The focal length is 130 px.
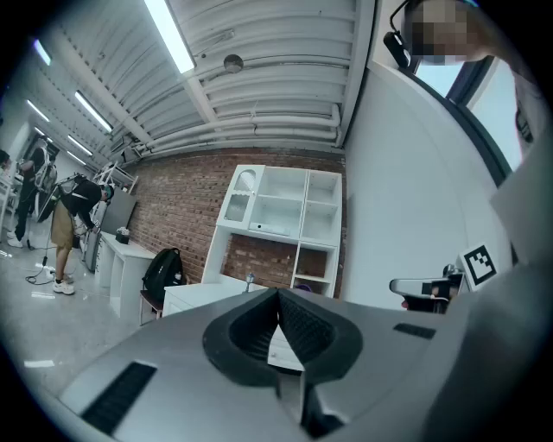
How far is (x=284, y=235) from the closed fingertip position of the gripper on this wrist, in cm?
87.3

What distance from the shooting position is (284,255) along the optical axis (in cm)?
124.6

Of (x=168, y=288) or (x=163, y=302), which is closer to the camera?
(x=168, y=288)

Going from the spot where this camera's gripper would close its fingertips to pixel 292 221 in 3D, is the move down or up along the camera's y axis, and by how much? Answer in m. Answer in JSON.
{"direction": "up", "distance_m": 0.059}

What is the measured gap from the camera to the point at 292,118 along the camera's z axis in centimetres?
123.3

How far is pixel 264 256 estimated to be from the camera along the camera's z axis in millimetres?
1269

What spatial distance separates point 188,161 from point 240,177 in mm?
1557

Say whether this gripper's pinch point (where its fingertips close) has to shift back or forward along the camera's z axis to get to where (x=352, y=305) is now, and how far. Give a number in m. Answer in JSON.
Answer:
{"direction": "back", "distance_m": 0.040}

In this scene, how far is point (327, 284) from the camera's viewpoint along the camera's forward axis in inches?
35.19

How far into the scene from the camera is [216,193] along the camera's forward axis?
161.0 cm

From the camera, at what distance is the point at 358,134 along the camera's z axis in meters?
1.099

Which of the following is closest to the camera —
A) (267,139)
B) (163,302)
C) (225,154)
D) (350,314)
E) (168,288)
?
(350,314)

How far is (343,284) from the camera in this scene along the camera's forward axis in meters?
1.051

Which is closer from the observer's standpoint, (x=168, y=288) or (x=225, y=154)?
(x=168, y=288)

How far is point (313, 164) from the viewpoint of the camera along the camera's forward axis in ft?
5.062

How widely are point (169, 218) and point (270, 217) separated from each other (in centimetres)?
154.2

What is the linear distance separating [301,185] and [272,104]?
1.240 m

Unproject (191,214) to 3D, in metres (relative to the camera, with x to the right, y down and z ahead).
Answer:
(-1.124, -0.101, 1.576)

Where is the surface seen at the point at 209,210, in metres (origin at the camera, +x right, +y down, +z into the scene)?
(-0.831, -0.150, 1.547)

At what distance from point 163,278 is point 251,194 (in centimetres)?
118.0

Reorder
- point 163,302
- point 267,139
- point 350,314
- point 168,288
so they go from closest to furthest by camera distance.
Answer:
1. point 350,314
2. point 168,288
3. point 163,302
4. point 267,139

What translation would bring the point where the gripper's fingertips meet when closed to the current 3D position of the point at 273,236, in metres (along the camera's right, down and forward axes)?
(-0.023, 0.067, 0.935)

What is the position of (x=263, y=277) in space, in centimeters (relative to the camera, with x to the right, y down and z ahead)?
(-11.0, 54.0, 120.8)

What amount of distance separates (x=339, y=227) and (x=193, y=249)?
156.9 centimetres

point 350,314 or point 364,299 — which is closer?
point 350,314

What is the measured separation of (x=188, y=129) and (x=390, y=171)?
249.4cm

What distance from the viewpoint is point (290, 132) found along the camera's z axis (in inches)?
54.77
